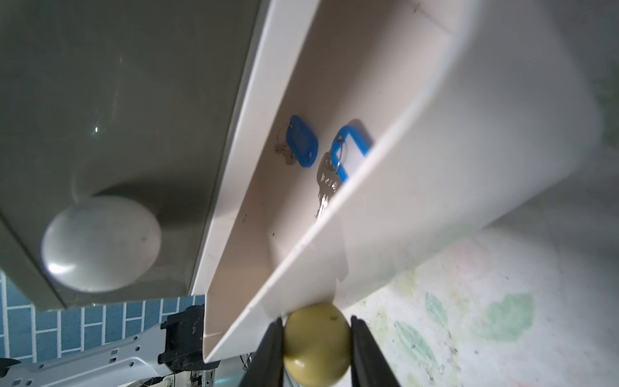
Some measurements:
Looking through the camera, the spot at pixel <43, 163> is about 6.2 cm away.
Looking through the camera, the white knob seen at <100, 243> is about 6.7 cm away.
Looking through the camera, the spot at pixel <154, 162> is about 7.0 cm away.
Looking through the camera, the spot at pixel <119, 307> is about 58.4 cm away.
Looking through the camera, the spot at pixel <313, 366> is about 7.5 cm away.
